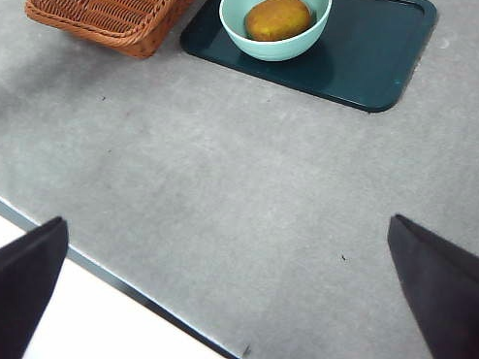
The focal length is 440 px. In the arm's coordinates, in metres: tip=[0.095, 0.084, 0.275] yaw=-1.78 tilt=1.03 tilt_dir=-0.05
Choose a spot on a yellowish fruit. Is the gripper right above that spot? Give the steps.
Yellowish fruit: at (278, 17)
Spot straight below the gripper: below the image
Offset right in the image ≈ 0.004 m
Offset up in the image ≈ 0.323 m
Image right, in the arm's axes = (cos(yaw), sin(yaw)) = (cos(-1.78), sin(-1.78)) = (-0.208, -0.978)
Image up, in the arm's axes = (-sin(yaw), cos(yaw)) = (0.978, -0.208)
Move = offset right * image right + offset up * image up = 0.004 * (-0.208, -0.978) + 0.323 * (0.978, -0.208) = (0.315, -0.071) m
New position = tip + move = (0.095, 0.084) + (0.315, -0.071) = (0.410, 0.013) m
Length of the move = sqrt(0.315^2 + (-0.071)^2) = 0.323 m
Lined up (within 0.02 m)? 0.323 >= 0.02, so no
